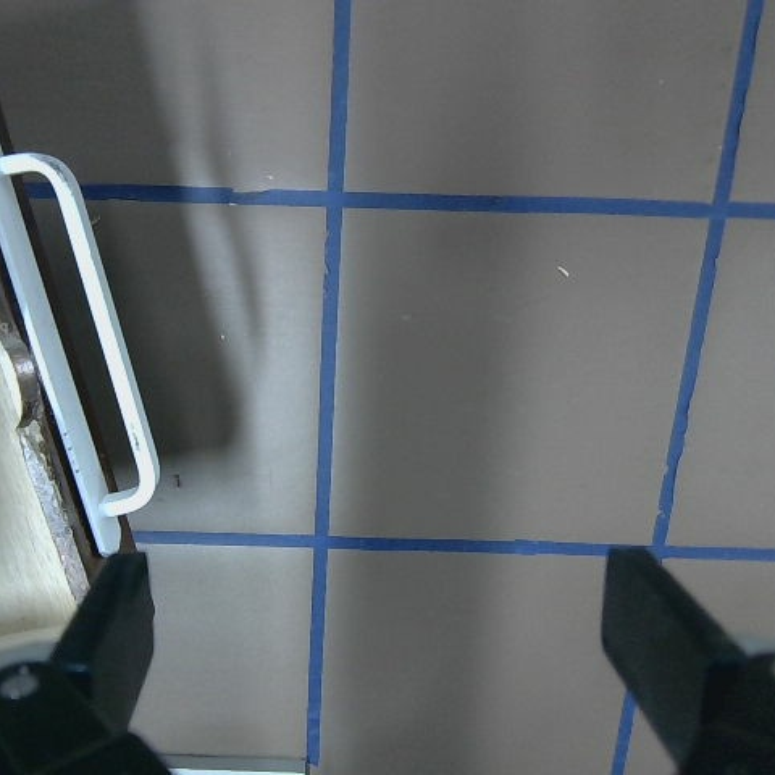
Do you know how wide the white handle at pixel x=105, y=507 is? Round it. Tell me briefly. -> 4 cm or so.
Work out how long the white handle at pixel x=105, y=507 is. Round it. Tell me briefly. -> 16 cm.
